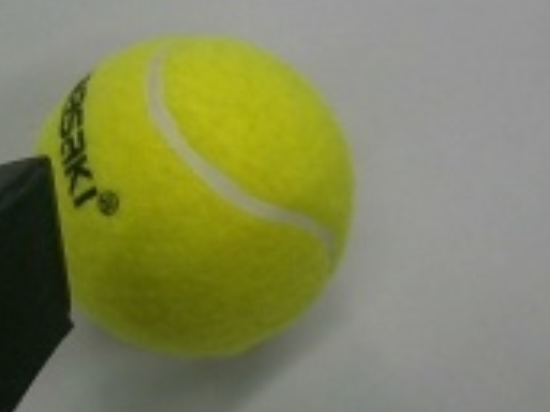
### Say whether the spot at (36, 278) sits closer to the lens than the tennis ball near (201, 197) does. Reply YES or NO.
YES.

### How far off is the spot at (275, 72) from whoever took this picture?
13.5 centimeters.

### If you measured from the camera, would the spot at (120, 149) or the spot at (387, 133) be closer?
The spot at (120, 149).

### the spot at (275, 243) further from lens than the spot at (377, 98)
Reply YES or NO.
NO.

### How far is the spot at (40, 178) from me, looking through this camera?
9.0 centimeters.

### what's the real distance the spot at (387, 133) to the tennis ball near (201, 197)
10.1 centimeters.

